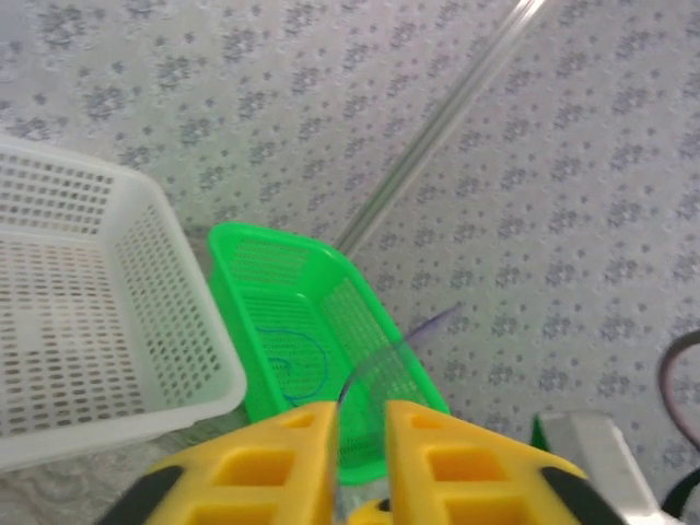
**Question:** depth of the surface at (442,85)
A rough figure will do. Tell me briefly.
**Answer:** 80cm.

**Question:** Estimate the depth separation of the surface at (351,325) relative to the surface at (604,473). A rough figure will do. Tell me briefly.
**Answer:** Estimated 55cm.

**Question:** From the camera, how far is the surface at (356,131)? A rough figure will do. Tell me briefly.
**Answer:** It's roughly 76cm from the lens.

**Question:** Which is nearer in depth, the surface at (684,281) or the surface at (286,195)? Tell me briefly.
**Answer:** The surface at (684,281) is nearer the lens.

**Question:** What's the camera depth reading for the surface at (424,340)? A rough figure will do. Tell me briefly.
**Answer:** It's about 85cm away.

